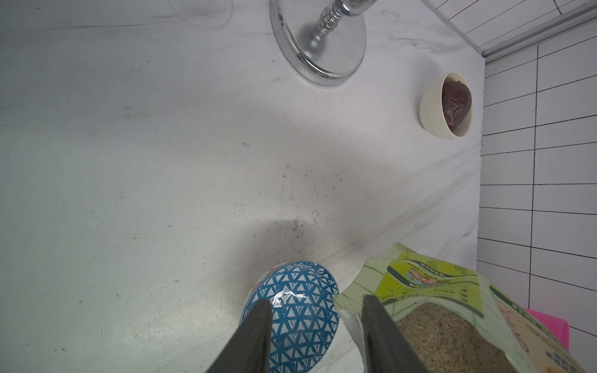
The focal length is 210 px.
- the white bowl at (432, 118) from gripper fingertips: 15 in.
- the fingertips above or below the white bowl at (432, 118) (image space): Below.
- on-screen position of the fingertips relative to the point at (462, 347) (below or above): Above.
